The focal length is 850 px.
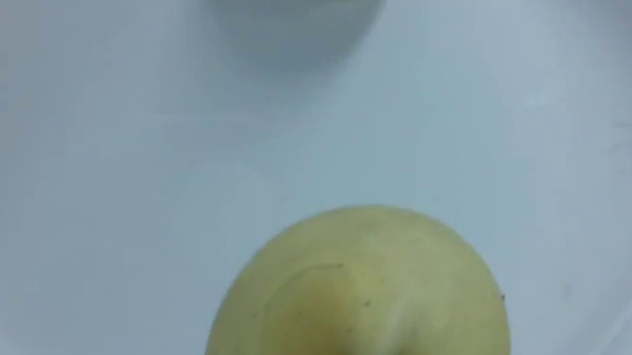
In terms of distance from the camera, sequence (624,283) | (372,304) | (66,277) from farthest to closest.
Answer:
(624,283) → (66,277) → (372,304)

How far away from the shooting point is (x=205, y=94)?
0.26m

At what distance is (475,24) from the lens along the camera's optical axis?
27.5 cm

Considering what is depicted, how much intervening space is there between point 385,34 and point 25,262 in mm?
128

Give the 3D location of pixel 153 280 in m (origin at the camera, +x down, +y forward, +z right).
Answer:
(0.031, 0.254, -0.048)

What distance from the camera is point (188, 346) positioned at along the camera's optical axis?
0.838 ft

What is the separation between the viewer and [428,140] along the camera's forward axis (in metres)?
0.27

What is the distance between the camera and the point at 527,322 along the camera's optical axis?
10.97 inches

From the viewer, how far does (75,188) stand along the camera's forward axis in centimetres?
24.9

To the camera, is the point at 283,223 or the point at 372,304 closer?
the point at 372,304

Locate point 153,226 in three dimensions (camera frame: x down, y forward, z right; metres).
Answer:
(0.015, 0.254, -0.048)

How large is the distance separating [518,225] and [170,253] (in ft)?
0.37

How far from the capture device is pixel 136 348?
0.827ft

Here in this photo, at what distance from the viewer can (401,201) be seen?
26.9 cm

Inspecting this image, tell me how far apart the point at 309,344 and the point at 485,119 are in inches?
6.78

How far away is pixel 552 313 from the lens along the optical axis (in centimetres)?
28.1

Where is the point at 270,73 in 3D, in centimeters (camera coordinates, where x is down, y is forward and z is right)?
(-3.2, 26.1, -1.4)

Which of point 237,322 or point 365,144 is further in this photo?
point 365,144

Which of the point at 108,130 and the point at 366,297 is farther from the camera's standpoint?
the point at 108,130

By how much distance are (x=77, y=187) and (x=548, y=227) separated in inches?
5.92

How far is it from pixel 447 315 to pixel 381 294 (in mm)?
14

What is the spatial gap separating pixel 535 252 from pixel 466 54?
0.227 feet

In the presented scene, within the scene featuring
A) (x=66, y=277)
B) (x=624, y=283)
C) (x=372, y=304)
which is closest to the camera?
(x=372, y=304)
